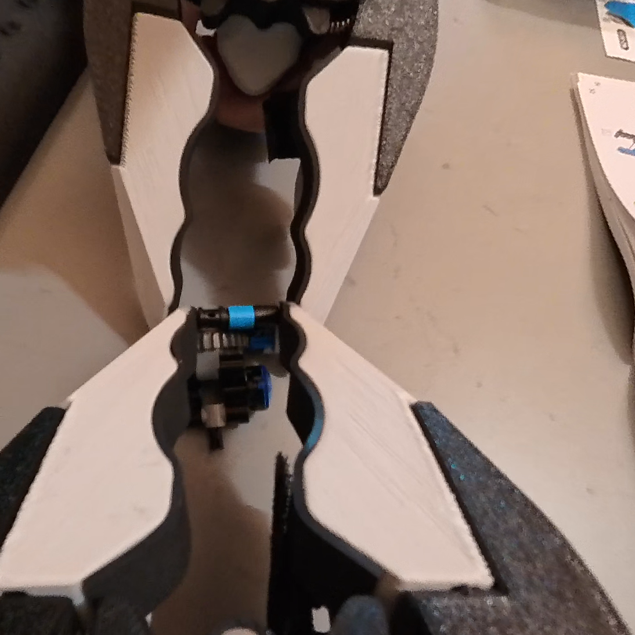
[request] Need depth of pixel <192, 577> from the camera. Reply in plain English.
[reply] It's about 137 millimetres away.
[request] How much farther from the camera is pixel <445, 202> than pixel <362, 219>? Reply in plain English.
[reply] 83 millimetres more distance.
[request] From the camera, how far is pixel <276, 384>? Reply in plain English.
[reply] Somewhere near 175 millimetres.
[request] Estimate the distance from the camera to pixel <331, 261>. Reply in plain English.
[reply] Pixel <331, 261> sits about 158 millimetres away.
